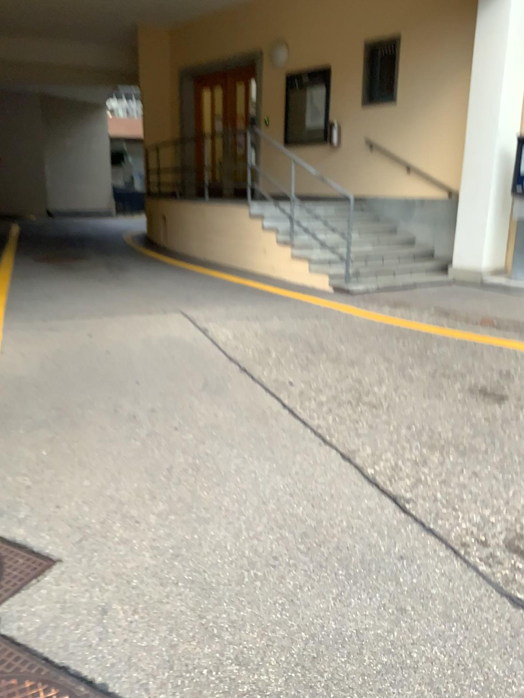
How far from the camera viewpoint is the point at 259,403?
11.5 ft

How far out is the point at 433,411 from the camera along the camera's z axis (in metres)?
3.45

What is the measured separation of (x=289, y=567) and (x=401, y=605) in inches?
16.1

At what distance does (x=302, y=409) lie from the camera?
344 centimetres

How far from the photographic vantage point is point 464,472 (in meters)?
2.78

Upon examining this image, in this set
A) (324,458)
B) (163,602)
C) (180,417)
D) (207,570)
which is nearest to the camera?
(163,602)

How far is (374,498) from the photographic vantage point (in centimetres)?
255

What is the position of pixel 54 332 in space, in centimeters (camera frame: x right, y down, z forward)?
(-163, -7, 461)

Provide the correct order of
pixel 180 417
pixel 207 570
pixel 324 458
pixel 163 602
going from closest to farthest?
pixel 163 602
pixel 207 570
pixel 324 458
pixel 180 417

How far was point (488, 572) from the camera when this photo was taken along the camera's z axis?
6.88 ft

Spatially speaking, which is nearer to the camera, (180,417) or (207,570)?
(207,570)

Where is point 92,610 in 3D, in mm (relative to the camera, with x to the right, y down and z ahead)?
(-542, 869, 1878)

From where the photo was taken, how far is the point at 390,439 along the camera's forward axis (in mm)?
3096

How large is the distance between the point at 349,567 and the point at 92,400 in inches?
77.7

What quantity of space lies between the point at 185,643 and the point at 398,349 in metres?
3.25

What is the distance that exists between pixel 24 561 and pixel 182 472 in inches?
32.0

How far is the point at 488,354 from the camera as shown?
4.57 metres

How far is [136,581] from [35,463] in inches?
40.4

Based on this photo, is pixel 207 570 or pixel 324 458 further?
pixel 324 458

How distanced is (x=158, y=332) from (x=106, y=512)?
241cm

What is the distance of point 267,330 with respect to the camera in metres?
4.84

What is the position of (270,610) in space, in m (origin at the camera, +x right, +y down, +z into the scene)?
(0.03, 0.88, 1.90)
